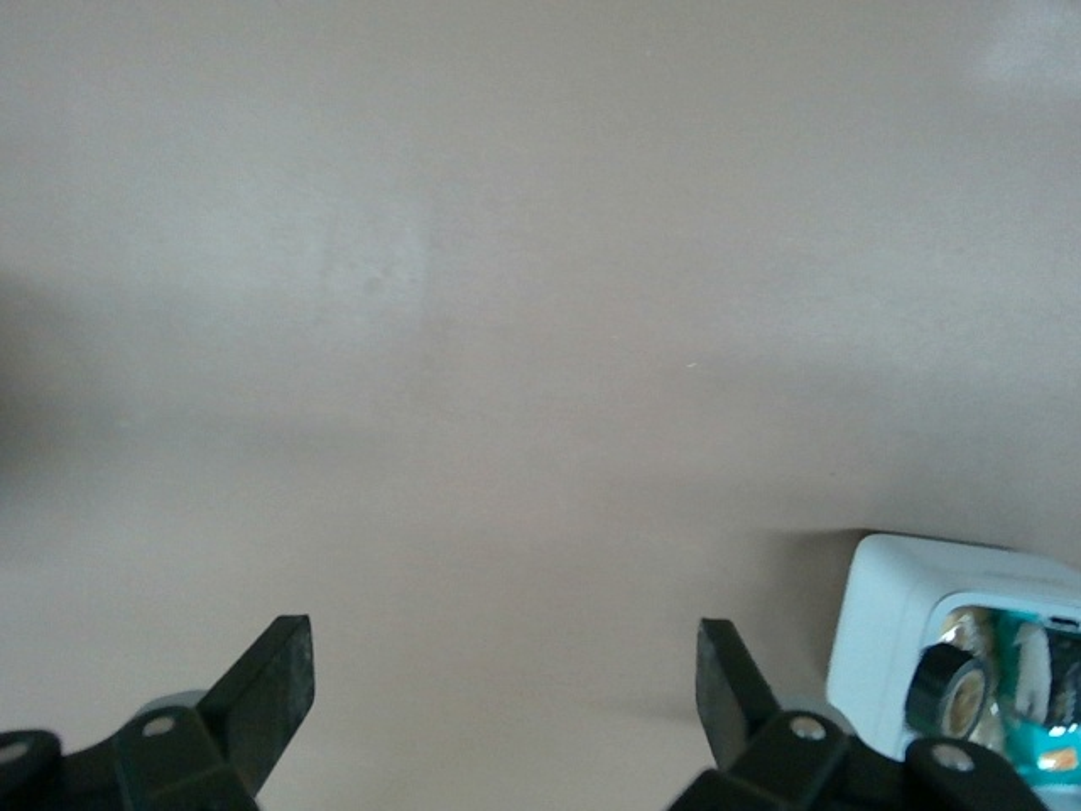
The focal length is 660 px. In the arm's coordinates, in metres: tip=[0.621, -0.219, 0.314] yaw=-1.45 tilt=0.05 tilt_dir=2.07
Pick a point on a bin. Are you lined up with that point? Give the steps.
Bin: pixel (877, 644)
Going straight down, the gripper lands at: (551, 452)
Offset right in the picture ≈ 0.206 m
Offset up in the picture ≈ -0.114 m
Picture right, in the arm's axes = (cos(yaw), sin(yaw)) = (cos(-1.45), sin(-1.45)) = (0.121, -0.993)
Picture up, in the arm's axes = (-sin(yaw), cos(yaw)) = (0.993, 0.121)
Move = offset right × picture right + offset up × picture up = 0.206 × (0.121, -0.993) + (-0.114) × (0.993, 0.121) = (-0.088, -0.218) m
Goal = tip + move = (0.621, -0.219) + (-0.088, -0.218) = (0.533, -0.437) m
Distance to move = √((-0.088)² + (-0.218)²) = 0.235 m
Lined up (within 0.02 m)? 0.235 ≥ 0.02, so no
